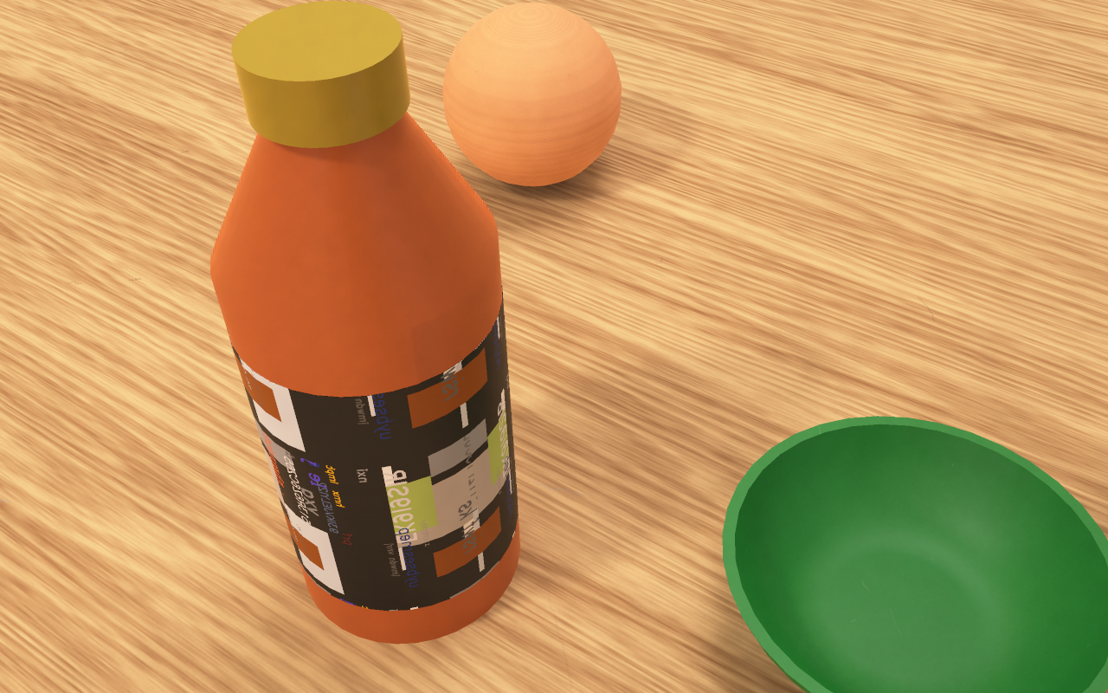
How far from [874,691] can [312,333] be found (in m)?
0.16

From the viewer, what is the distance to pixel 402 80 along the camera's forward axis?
19.2 cm

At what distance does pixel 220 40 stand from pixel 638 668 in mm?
379

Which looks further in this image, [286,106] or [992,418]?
[992,418]

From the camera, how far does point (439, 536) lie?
246 mm

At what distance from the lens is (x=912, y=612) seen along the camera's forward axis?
10.62 inches

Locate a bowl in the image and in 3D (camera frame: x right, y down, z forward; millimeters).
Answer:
(917, 564), at (95, 57, 280)

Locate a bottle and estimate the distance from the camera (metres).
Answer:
[369, 330], 0.200 metres

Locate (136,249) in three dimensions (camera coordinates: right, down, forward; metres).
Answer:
(-0.153, -0.036, 0.393)

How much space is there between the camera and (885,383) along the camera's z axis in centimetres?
33.4

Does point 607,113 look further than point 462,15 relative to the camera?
No

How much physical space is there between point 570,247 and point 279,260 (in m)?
0.20

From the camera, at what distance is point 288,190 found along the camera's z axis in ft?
0.64

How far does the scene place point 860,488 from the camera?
0.950ft

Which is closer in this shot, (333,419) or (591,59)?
(333,419)

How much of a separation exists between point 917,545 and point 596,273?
0.479ft

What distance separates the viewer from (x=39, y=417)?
1.089ft

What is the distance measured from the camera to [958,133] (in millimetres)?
437

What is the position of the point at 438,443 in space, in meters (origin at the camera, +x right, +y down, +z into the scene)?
(-0.024, 0.020, 0.226)
